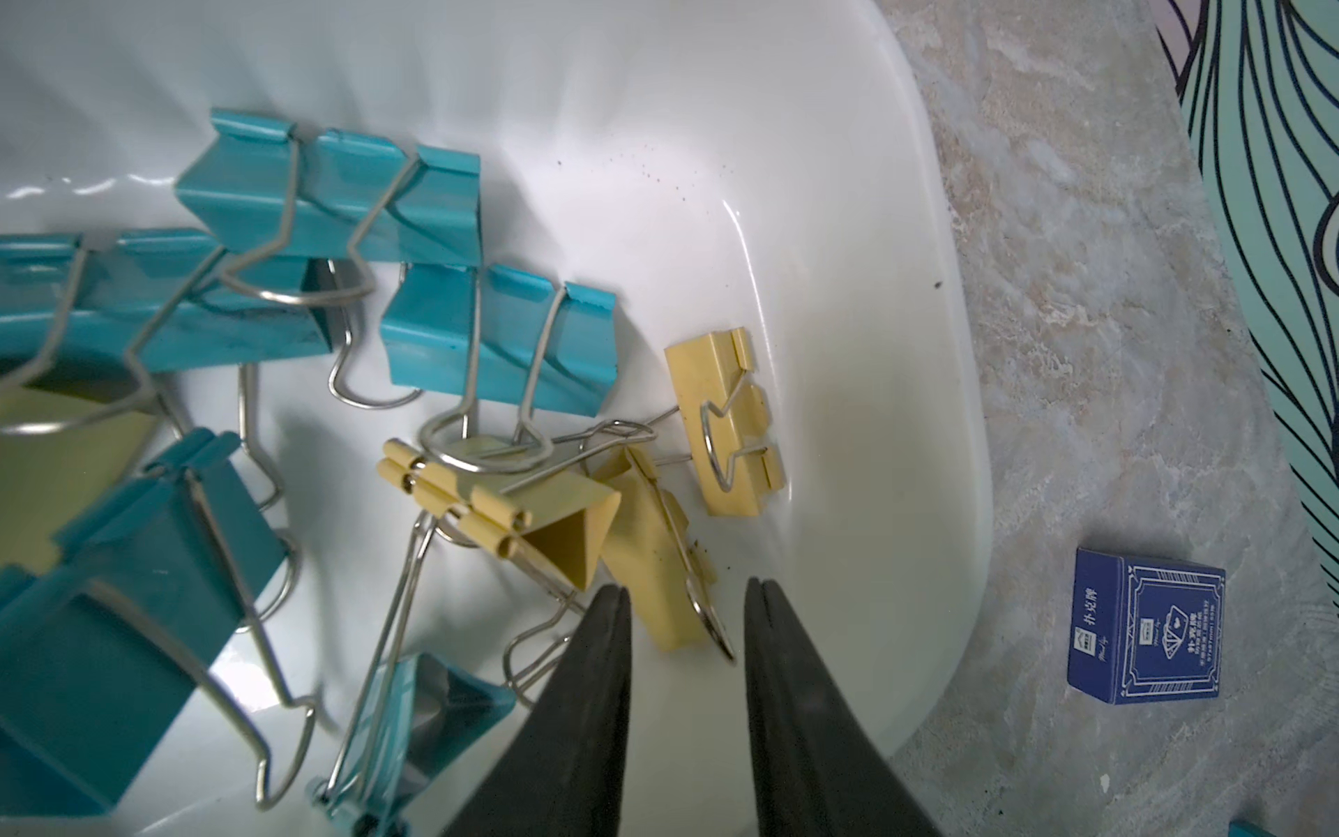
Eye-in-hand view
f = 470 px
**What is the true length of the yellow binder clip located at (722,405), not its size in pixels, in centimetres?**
5.2cm or so.

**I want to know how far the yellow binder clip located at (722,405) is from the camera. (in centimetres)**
That's 13.6cm.

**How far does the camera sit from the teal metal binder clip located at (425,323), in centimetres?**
Looks like 10.8cm.

